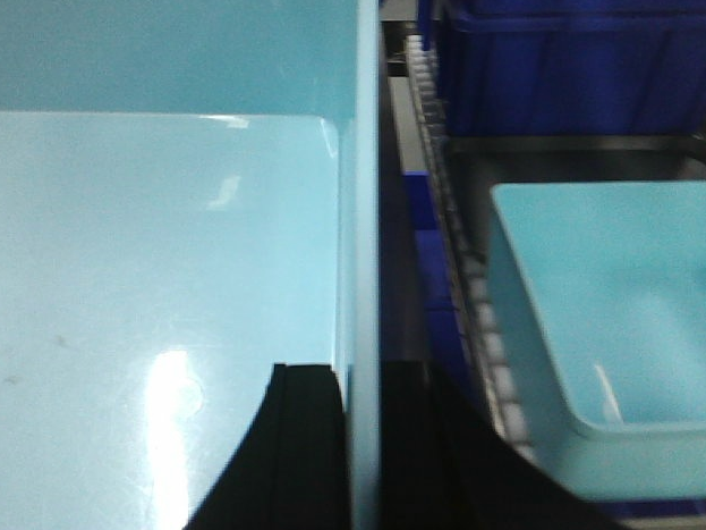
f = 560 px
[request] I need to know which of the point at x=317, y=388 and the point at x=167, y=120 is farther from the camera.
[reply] point at x=167, y=120
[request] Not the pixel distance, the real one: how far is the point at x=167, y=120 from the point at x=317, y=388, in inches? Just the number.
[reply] 6
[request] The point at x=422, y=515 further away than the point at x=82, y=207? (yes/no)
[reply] no
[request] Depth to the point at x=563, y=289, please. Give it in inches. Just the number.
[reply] 21
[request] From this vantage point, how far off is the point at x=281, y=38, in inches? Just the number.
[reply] 8
